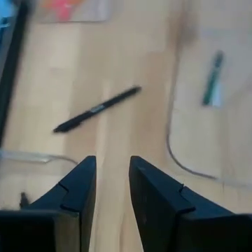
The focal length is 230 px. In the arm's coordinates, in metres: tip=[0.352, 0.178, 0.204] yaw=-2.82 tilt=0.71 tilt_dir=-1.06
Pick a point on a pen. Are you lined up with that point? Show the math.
Pen: pixel (98, 110)
Going straight down, the gripper lands at: (126, 195)
Gap right in the image: about -0.036 m
Gap up in the image: about 0.124 m
Image right, in the arm's axes = (cos(yaw), sin(yaw)) = (cos(-2.82), sin(-2.82)) = (-0.949, -0.316)
Image up, in the arm's axes = (-sin(yaw), cos(yaw)) = (0.316, -0.949)
Move = gap right * image right + gap up * image up = -0.036 * (-0.949, -0.316) + 0.124 * (0.316, -0.949) = (0.073, -0.106) m
New position = tip + move = (0.352, 0.178) + (0.073, -0.106) = (0.425, 0.072) m
Length of the move = sqrt(0.073^2 + (-0.106)^2) = 0.129 m
Lined up (within 0.02 m)? 0.129 >= 0.02, so no
